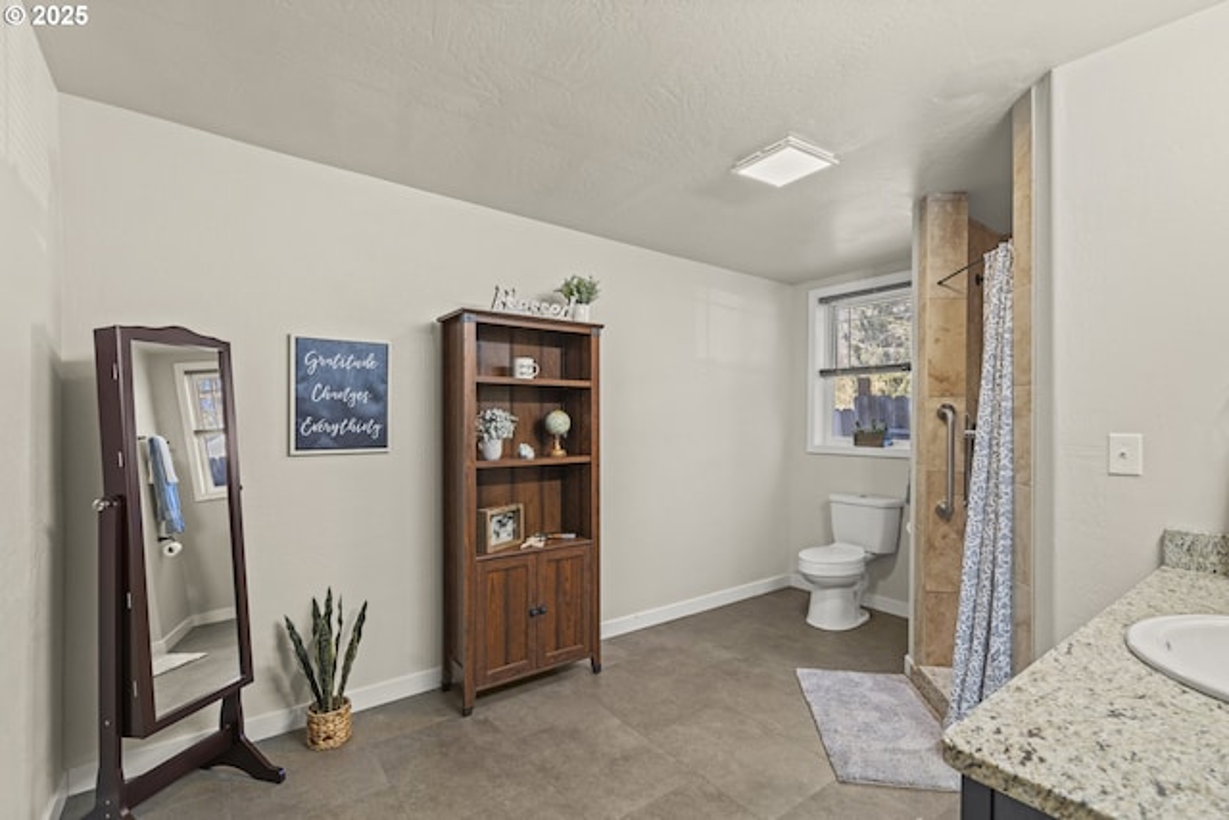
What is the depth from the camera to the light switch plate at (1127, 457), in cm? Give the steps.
Opposite edges: (1125, 433), (1125, 476)
Actual size across the line of sight ≈ 12.8 cm
Size in pixels = 476 − 433 = 43 px
Focal length ≈ 610 px
Depth = focal length × actual size / size in pixels = 610 × 12.8 / 43 = 181.6 cm
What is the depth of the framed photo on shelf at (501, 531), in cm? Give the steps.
Opposite edges: (500, 505), (500, 551)
Actual size across the line of sight ≈ 22.6 cm
Size in pixels = 551 − 505 = 46 px
Depth = focal length × actual size / size in pixels = 610 × 22.6 / 46 = 299.7 cm
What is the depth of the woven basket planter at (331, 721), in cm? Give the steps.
Opposite edges: (343, 699), (343, 745)
Actual size across the line of sight ≈ 18.1 cm
Size in pixels = 745 − 699 = 46 px
Depth = focal length × actual size / size in pixels = 610 × 18.1 / 46 = 240.0 cm
